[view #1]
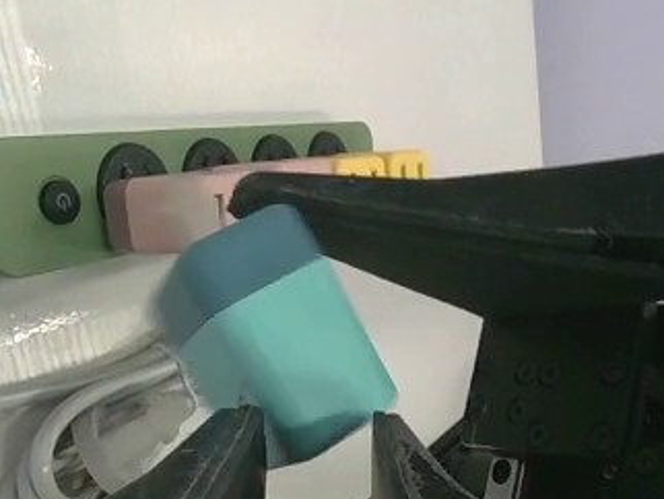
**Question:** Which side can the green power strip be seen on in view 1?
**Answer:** left

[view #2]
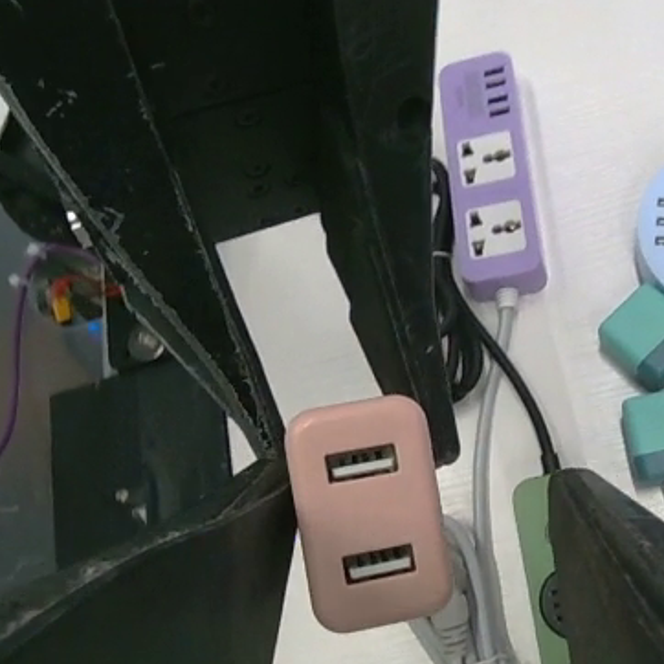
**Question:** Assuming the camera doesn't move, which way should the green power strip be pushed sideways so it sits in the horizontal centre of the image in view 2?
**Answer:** left

